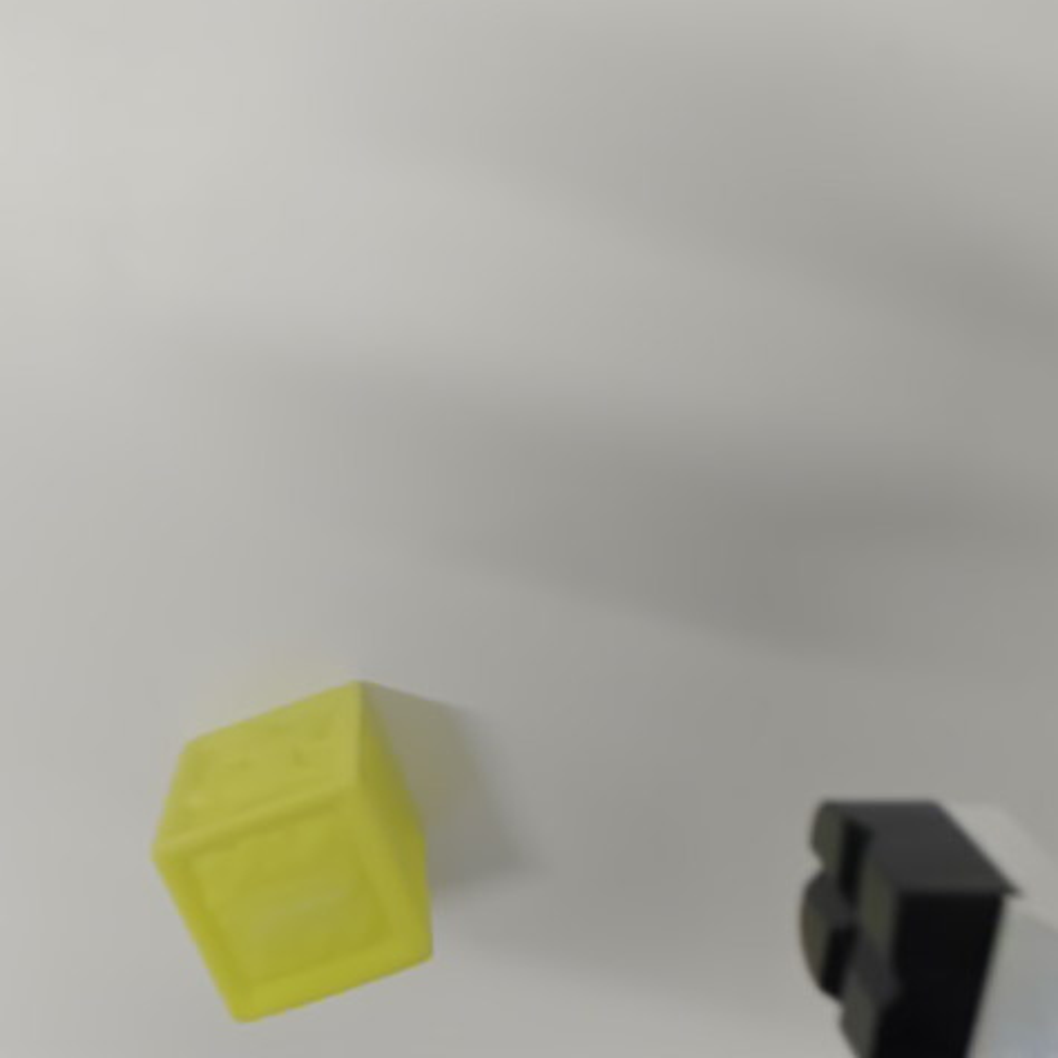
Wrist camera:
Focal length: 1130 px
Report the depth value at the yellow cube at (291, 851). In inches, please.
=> about 10.9 inches
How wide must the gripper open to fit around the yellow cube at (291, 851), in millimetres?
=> about 69 millimetres
